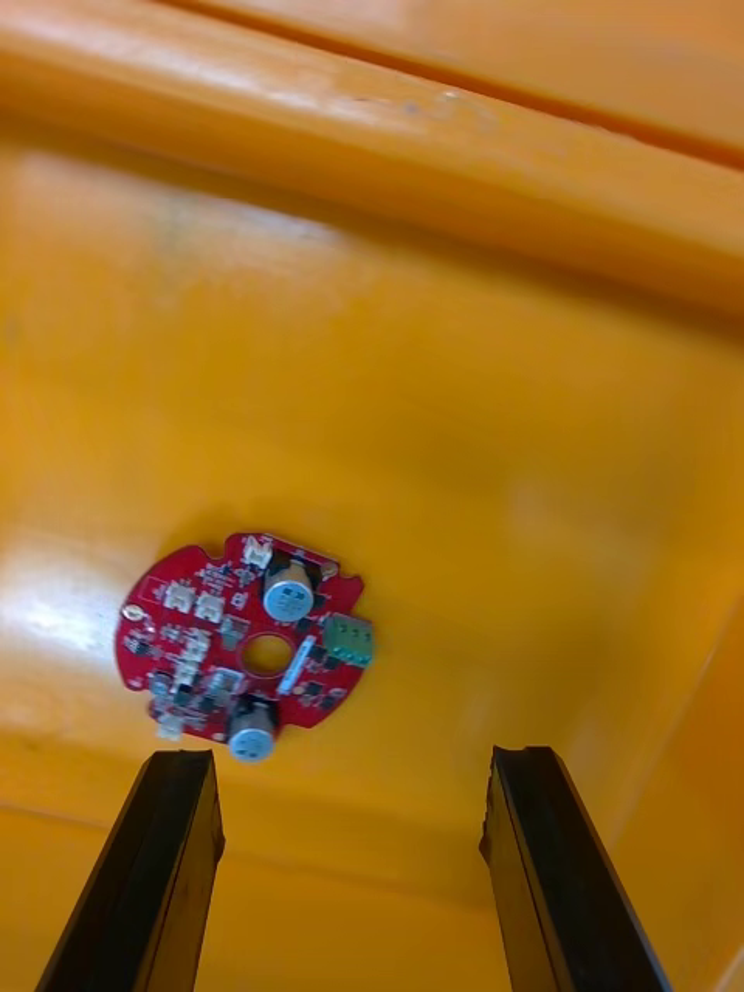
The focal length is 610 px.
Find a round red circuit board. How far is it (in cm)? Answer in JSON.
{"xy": [241, 647], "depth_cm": 22.1}
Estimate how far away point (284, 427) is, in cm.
20.3
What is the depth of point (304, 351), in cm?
19.5
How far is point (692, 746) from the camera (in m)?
0.230
